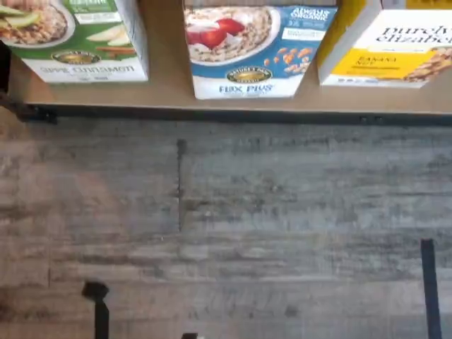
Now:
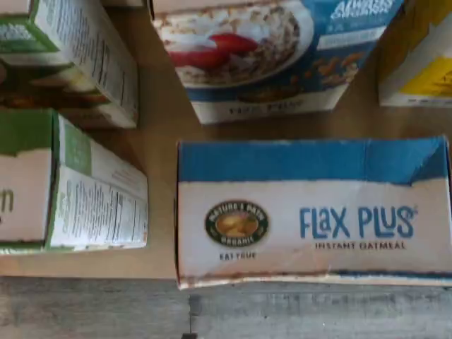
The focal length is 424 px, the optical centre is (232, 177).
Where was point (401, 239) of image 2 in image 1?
out of view
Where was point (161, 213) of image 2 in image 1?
[158, 60]
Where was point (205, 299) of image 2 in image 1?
[190, 142]
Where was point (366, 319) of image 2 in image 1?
[308, 155]
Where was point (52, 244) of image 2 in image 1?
out of view
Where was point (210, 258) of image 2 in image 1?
out of view
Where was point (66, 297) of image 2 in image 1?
[82, 141]
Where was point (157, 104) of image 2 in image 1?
out of view
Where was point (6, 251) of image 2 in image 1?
out of view
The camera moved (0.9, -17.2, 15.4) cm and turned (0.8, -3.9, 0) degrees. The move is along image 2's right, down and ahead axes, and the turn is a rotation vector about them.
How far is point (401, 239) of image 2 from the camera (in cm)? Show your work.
Same point in image 1: out of view, so can't triangulate
Estimated depth ≈ 19.1 cm
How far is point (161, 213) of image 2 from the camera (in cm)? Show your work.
Same point in image 1: (158, 60)
Lens distortion: small
Corrected for the turn = (158, 60) rotated by (-0.8, 3.9, 0) degrees = (188, 67)
Disparity in y = 67 − 213 = -146 px
Pixels from centre = 67 − 177 = -110 px
Depth = (focal length × move down − pixels from centre × move ahead) / disparity = (424 × (-17.2) − (-110) × 15.4) / (-146) = (-7292.8 − (-1694)) / (-146) = -5598.8 / (-146) = 38.3 cm
